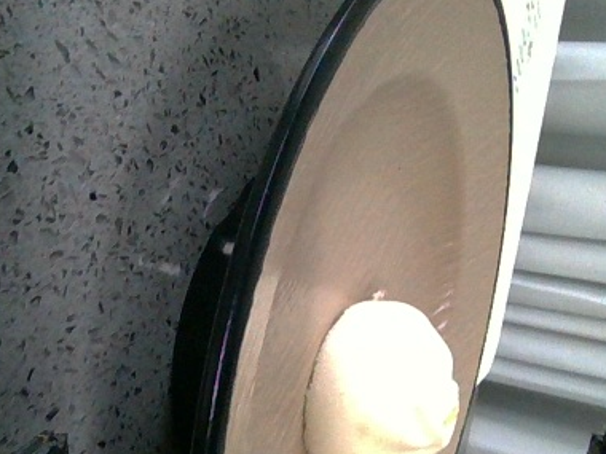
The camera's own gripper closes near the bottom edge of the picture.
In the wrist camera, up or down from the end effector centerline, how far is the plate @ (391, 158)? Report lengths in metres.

Up 0.011 m

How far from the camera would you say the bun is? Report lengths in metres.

About 0.172 m

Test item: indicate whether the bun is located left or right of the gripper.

Right

